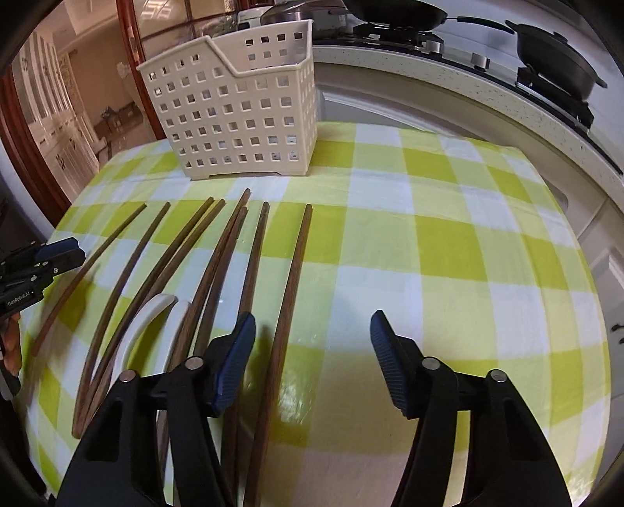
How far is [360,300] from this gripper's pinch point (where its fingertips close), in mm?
35

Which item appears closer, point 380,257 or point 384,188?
point 380,257

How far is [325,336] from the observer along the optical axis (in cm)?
13.4

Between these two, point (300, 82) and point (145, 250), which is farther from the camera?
point (145, 250)

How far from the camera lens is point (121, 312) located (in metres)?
0.149

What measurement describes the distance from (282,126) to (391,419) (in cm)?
22.2

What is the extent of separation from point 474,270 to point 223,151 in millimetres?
243

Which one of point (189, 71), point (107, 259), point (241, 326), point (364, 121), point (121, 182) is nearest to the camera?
point (241, 326)

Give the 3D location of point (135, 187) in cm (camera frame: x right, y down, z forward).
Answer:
(-25.1, -10.0, 25.9)

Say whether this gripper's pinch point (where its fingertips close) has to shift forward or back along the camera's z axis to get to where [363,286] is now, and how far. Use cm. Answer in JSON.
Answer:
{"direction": "forward", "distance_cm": 2.3}

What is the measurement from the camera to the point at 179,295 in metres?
0.156

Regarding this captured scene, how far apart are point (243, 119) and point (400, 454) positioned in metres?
0.262

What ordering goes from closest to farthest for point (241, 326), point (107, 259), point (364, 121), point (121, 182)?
point (241, 326), point (107, 259), point (121, 182), point (364, 121)

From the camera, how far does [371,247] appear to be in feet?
0.554

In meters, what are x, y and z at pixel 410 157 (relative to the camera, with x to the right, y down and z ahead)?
(0.109, -0.112, 0.236)

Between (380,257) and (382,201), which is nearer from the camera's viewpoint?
(380,257)

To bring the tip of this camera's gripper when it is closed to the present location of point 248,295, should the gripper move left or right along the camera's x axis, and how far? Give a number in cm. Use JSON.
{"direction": "left", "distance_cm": 4.4}

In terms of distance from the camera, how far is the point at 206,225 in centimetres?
19.3

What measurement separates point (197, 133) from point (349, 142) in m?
0.171

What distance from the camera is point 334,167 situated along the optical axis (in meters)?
0.229

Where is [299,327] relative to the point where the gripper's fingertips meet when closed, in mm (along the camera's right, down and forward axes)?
(-9, 5, 9)

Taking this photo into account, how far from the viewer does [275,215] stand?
194 millimetres

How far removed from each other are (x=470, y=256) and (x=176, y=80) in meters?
0.284

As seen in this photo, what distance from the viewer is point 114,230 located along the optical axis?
21.1cm

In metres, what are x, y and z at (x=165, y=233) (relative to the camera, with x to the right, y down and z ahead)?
(-0.140, -0.024, 0.196)

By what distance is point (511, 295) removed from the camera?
13.5cm

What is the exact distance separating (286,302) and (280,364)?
0.128 ft
